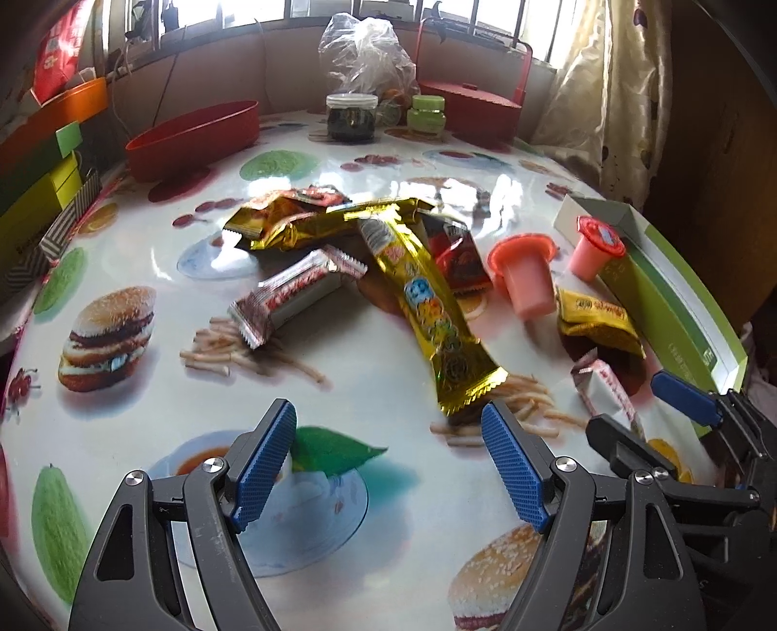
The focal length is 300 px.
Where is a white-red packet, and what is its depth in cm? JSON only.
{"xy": [303, 283], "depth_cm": 14.9}
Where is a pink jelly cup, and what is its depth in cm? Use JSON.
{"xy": [519, 259], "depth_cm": 16.0}
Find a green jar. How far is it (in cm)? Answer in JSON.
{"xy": [425, 119], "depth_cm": 36.1}
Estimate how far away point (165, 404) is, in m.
0.117
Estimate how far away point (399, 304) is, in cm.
17.0
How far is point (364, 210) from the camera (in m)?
0.181
